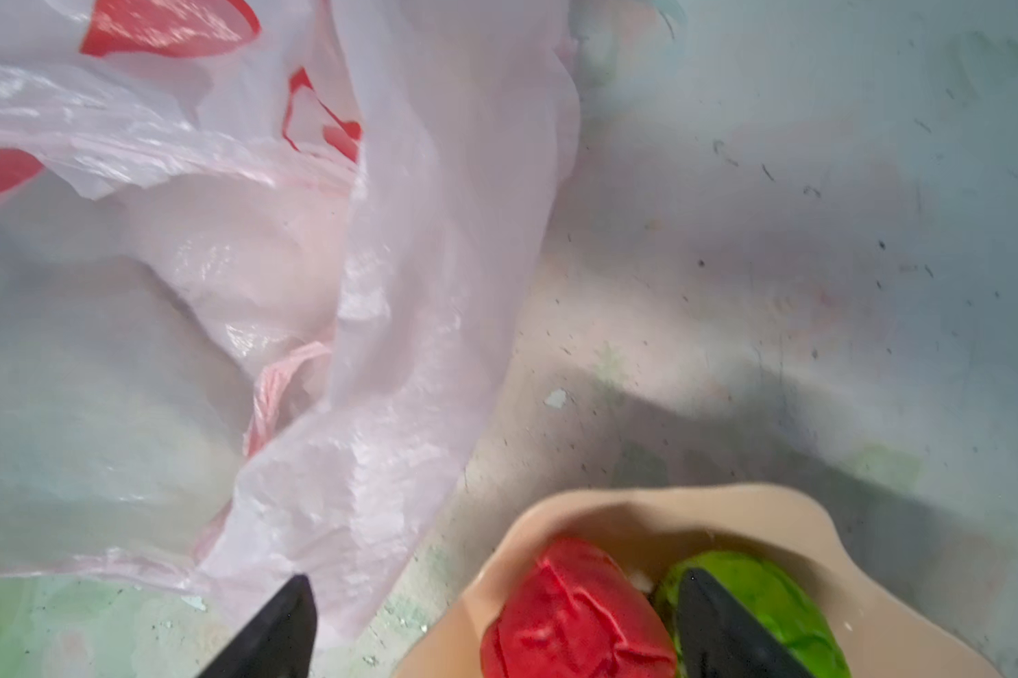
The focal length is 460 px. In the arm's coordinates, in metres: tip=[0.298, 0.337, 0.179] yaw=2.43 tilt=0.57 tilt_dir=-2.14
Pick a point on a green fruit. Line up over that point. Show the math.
Green fruit: at (761, 585)
Spot straight below the gripper: (513, 455)
Error right in the image ≈ 0.102 m
Error up in the image ≈ -0.037 m
Image right, in the arm's axes = (cos(yaw), sin(yaw)) = (cos(2.43), sin(2.43)) = (-0.757, 0.653)
Image up, in the arm's axes = (-sin(yaw), cos(yaw)) = (-0.653, -0.757)
Move = error right × image right + error up × image up = 0.102 × (-0.757, 0.653) + (-0.037) × (-0.653, -0.757) = (-0.053, 0.095) m
New position = tip + move = (0.298, 0.337) + (-0.053, 0.095) = (0.245, 0.432) m
Length of the move = √((-0.053)² + 0.095²) = 0.109 m
Lined up before moving (within 0.02 m)? 0.109 ≥ 0.02, so no
